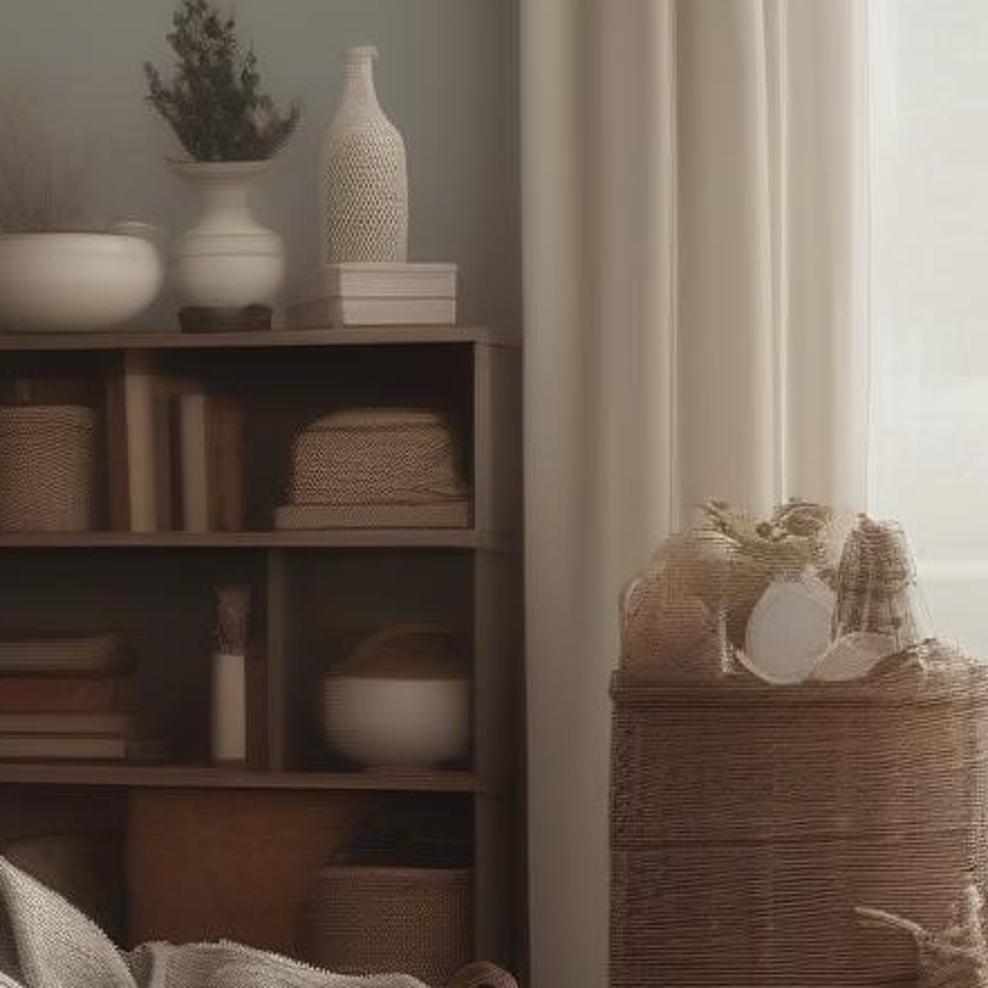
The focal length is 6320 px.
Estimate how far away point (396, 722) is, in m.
7.254
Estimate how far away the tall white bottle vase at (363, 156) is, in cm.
724.0
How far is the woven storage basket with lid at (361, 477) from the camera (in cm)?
724.0
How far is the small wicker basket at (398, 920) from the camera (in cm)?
717.0
